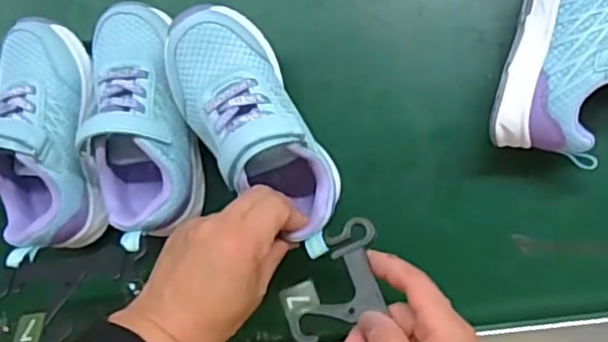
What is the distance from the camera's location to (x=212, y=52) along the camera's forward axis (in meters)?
0.398

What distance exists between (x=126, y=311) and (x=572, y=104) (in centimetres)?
29.0

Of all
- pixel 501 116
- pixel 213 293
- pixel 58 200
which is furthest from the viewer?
pixel 58 200

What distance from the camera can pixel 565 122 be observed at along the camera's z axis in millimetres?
382

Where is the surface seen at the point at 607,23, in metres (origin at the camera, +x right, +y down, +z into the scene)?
(0.176, -0.086, 0.370)

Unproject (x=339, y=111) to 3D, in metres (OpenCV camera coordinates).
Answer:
(0.025, -0.043, 0.457)

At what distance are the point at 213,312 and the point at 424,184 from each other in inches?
7.12

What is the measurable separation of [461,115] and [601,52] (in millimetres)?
104

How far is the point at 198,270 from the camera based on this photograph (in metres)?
0.358

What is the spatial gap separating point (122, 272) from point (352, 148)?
0.585 ft

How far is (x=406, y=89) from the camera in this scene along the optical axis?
45.4 cm

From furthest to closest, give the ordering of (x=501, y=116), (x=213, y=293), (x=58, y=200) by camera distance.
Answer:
(x=58, y=200) > (x=501, y=116) > (x=213, y=293)

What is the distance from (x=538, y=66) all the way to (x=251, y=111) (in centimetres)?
17.5

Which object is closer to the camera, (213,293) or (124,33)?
(213,293)

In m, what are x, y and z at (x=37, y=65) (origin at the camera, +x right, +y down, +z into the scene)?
(-0.183, -0.073, 0.442)

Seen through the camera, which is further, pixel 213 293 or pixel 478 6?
pixel 478 6

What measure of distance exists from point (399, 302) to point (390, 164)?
0.111 m

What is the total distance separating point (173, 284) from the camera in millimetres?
362

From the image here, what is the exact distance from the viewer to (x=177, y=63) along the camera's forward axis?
0.401 meters

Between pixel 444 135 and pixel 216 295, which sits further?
pixel 444 135

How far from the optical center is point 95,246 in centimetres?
47.3

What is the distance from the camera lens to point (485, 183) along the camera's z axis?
0.446 meters

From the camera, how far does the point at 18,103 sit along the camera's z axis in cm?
43.9
